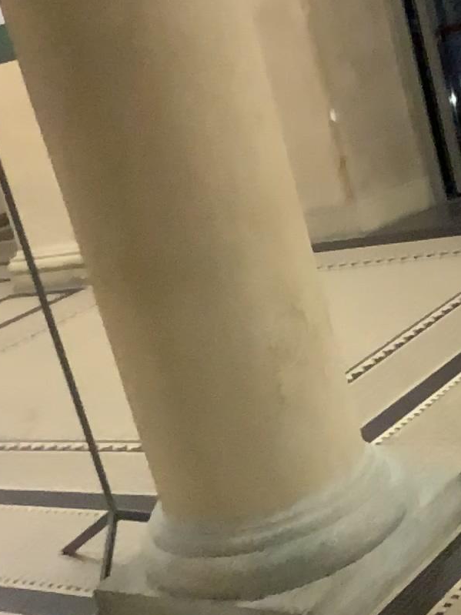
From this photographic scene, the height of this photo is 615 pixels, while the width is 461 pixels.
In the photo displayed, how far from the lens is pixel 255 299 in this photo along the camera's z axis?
110 inches

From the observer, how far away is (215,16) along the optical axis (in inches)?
106

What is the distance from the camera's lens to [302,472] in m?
2.87

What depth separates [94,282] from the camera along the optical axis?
285 centimetres

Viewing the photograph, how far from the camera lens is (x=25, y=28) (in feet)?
8.87

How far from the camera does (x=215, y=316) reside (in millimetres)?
2764

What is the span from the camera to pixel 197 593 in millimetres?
2905

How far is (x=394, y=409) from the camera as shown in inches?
162

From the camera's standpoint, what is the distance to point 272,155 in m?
2.83
